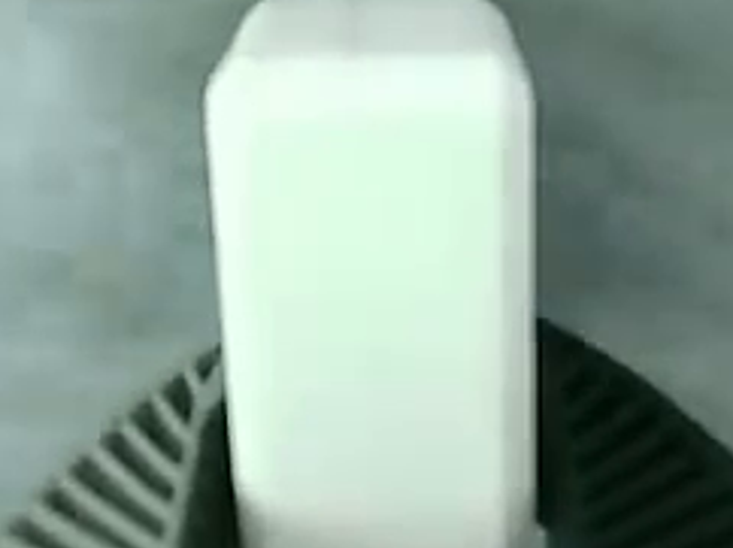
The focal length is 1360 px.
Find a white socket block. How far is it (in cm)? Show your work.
Position in the image: (364, 110)
Endpoints: (224, 358), (530, 355)
Apparent size = √((530 - 224)² + (358 - 355)²) = 306 px
Real size ≈ 2.3 cm
Depth = focal length · real size / apparent size = 1360 · 2.3 / 306 = 10.2 cm
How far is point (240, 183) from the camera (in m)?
0.098
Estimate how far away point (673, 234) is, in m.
0.128
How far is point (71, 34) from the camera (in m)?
0.120
